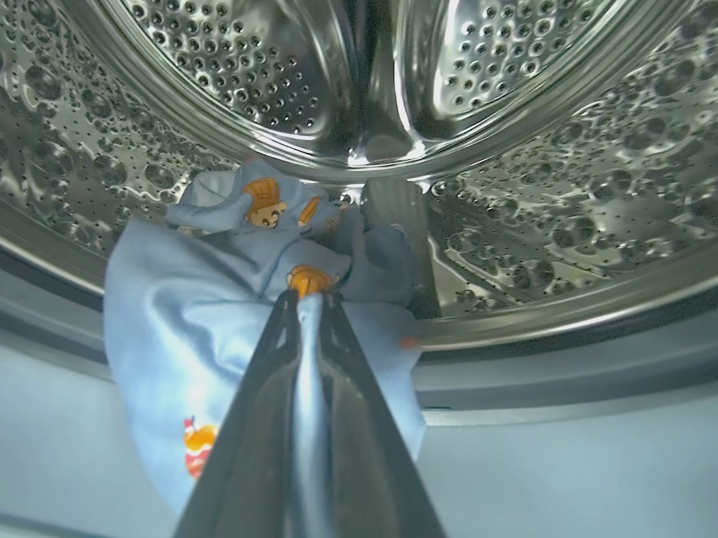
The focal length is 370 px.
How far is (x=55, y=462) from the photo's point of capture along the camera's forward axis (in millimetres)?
124

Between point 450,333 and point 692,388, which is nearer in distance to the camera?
point 692,388

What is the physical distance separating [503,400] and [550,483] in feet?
0.099

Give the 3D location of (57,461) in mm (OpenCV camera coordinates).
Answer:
(-111, 72, 125)

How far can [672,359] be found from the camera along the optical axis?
0.114 m

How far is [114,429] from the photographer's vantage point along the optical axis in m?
0.140

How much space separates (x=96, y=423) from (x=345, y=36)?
33.6 centimetres

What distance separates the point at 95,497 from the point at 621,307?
19.8cm

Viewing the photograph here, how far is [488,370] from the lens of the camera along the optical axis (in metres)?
0.153

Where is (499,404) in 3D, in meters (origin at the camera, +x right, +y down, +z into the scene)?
(0.052, 0.051, 0.144)

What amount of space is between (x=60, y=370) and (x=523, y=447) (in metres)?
0.177

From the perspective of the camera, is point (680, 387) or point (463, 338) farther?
point (463, 338)

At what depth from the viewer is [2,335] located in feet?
0.419

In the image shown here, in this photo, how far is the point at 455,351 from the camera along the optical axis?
0.162m

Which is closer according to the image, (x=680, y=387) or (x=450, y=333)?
(x=680, y=387)

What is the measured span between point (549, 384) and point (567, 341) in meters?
0.017

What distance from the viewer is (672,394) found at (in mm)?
112

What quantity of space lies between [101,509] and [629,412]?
181 millimetres

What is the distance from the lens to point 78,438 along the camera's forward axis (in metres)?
0.131

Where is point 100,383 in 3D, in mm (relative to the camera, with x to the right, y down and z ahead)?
(-108, 48, 144)

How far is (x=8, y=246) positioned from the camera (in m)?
0.135
